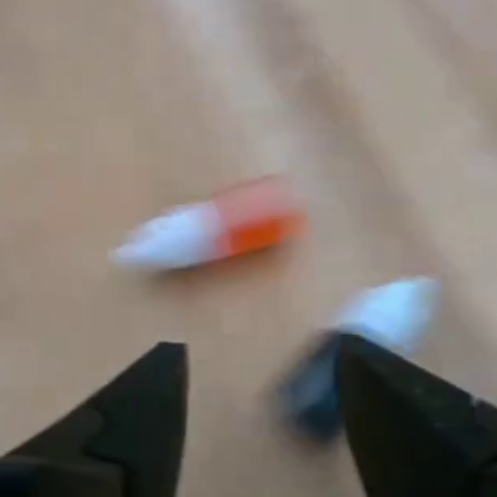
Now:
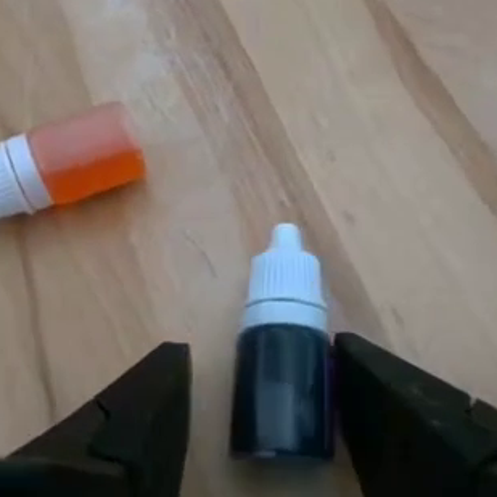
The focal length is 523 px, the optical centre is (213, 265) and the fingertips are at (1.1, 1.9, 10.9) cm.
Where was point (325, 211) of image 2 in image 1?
[450, 267]
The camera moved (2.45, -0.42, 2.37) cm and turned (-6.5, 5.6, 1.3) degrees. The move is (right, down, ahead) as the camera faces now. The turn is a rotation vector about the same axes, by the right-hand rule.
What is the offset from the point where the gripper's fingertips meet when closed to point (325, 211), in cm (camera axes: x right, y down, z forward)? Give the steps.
Same point in image 1: (450, 267)
Lens distortion: small
Corrected for the turn = (450, 267) rotated by (6.5, -5.6, -1.3) degrees = (391, 204)
Disparity in x = 391 - 325 = 66 px
Pixels from centre = 391 - 213 = 178 px
Depth = (focal length · move right - pixels from centre · move ahead) / disparity = (523 · 2.45 - 178 · 2.37) / 66 = (1281.35 - 421.86) / 66 = 859.49 / 66 = 13.0 cm
Right of the camera = (x - centre x) · depth / focal length = (325 - 213) · 13.0 / 523 = 2.8 cm
Down from the camera = (y - centre y) · depth / focal length = (211 - 265) · 13.0 / 523 = -1.3 cm
Offset = (right, down, depth) - fingertips = (2.8, -1.3, 13.0) - (1.1, 1.9, 10.9) = (1.7, -3.2, 2.1) cm
Between the fingers? no
